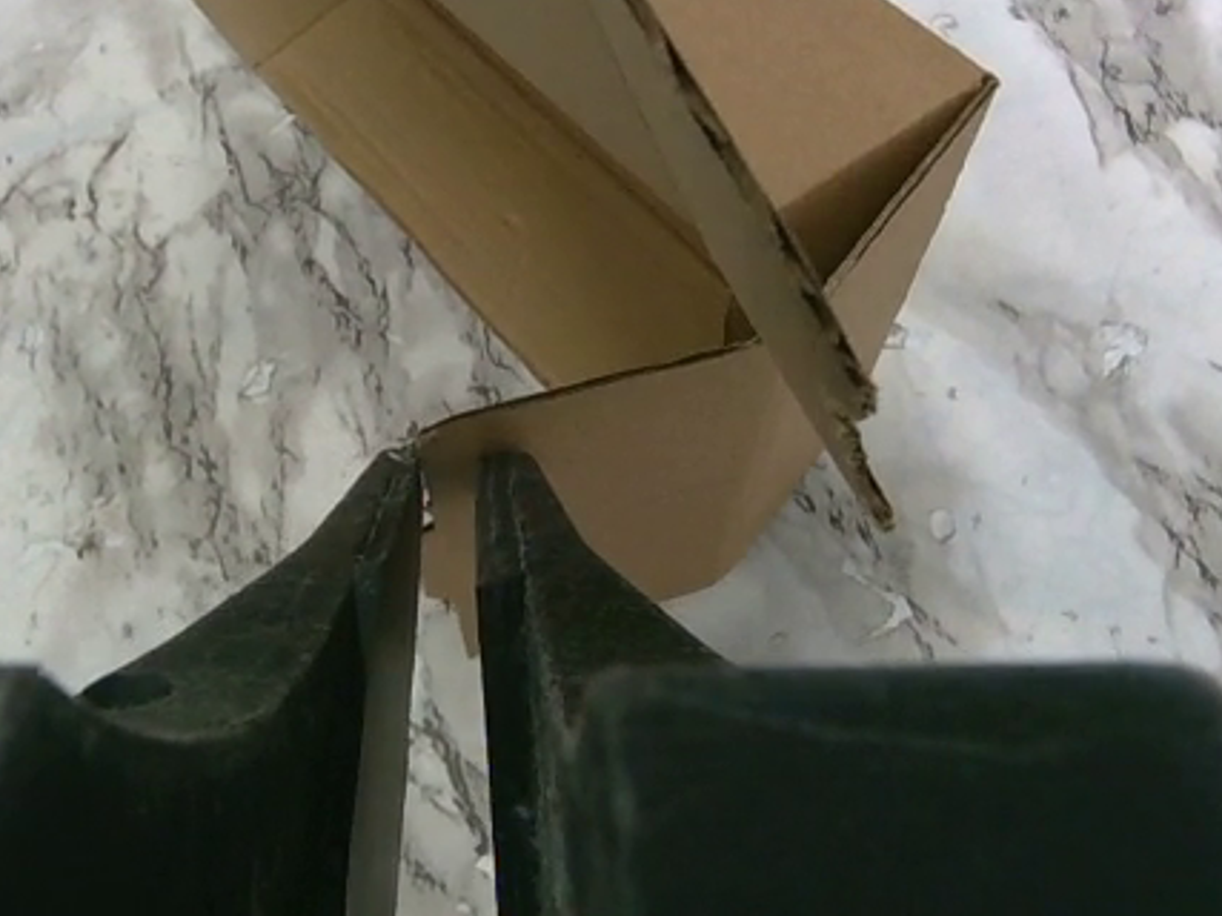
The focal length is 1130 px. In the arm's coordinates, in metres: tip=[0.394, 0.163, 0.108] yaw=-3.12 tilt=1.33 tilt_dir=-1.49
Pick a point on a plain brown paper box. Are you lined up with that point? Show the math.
Plain brown paper box: at (473, 93)
Going straight down, the gripper lands at: (564, 613)
Error right in the image: about -0.018 m
Error up in the image: about 0.133 m
Image right, in the arm's axes = (cos(yaw), sin(yaw)) = (cos(-3.12), sin(-3.12)) = (-1.000, -0.022)
Image up, in the arm's axes = (-sin(yaw), cos(yaw)) = (0.022, -1.000)
Move = error right * image right + error up * image up = -0.018 * (-1.000, -0.022) + 0.133 * (0.022, -1.000) = (0.021, -0.133) m
Target = tip + move = (0.394, 0.163) + (0.021, -0.133) = (0.415, 0.030) m
Distance to move = sqrt(0.021^2 + (-0.133)^2) = 0.135 m
Lined up (within 0.02 m)? 0.135 >= 0.02, so no
